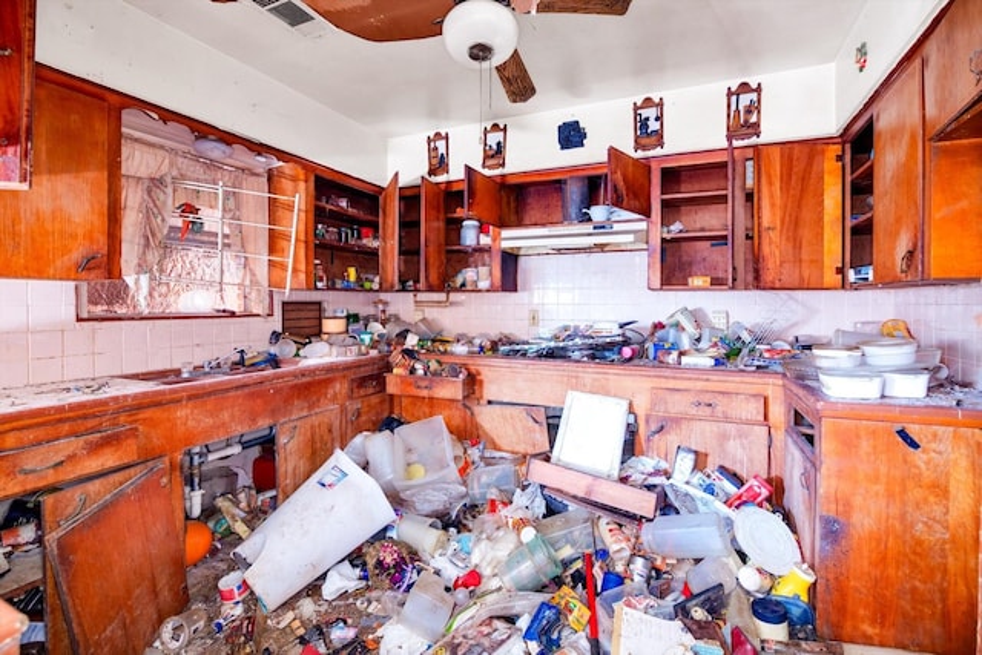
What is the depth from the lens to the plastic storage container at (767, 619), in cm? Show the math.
Opposite edges: (769, 597), (769, 640)
True size across the line of sight ≈ 14.0 cm
Size in pixels = 640 - 597 = 43 px
Focal length ≈ 460 px
Depth = focal length * true size / size in pixels = 460 * 14.0 / 43 = 149.8 cm
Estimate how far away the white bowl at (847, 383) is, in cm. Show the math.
Opposite edges: (819, 384), (883, 387)
True size across the line of sight ≈ 22.1 cm
Size in pixels = sqrt((883 - 819)^2 + (387 - 384)^2) = 64 px
Depth = focal length * true size / size in pixels = 460 * 22.1 / 64 = 158.8 cm
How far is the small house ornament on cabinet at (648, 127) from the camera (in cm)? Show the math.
Opposite edges: (648, 97), (648, 151)
True size across the line of sight ≈ 34.5 cm
Size in pixels = 151 - 97 = 54 px
Depth = focal length * true size / size in pixels = 460 * 34.5 / 54 = 293.9 cm
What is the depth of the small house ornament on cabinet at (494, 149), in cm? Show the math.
Opposite edges: (494, 123), (493, 170)
True size across the line of sight ≈ 34.4 cm
Size in pixels = sqrt((494 - 493)^2 + (170 - 123)^2) = 47 px
Depth = focal length * true size / size in pixels = 460 * 34.4 / 47 = 336.7 cm
